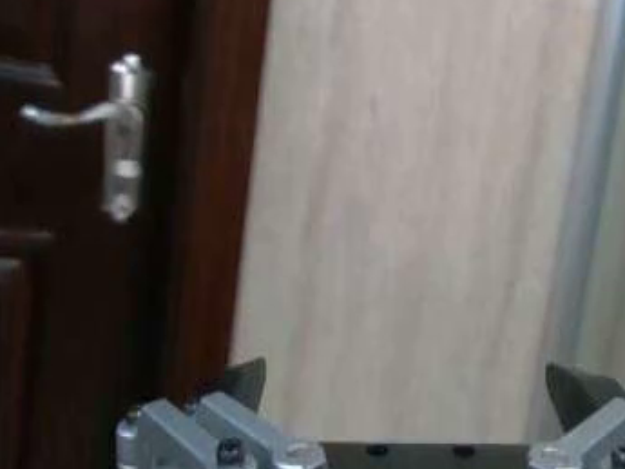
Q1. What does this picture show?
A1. A slightly blurry view past an open grey and black gripper shows a dark brown door with a silver lever handle beside a light, wood-grained surface.

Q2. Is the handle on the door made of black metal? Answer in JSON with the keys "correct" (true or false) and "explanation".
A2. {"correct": false, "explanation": "The handle is silver-coloured, not black."}

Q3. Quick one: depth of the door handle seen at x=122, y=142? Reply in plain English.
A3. The camera is separated from the door handle seen at x=122, y=142 by 70.8 centimeters.

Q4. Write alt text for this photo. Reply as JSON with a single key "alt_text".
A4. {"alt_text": "An open gripper in front of a pale, wood-grained panel, with a dark brown door on the left."}

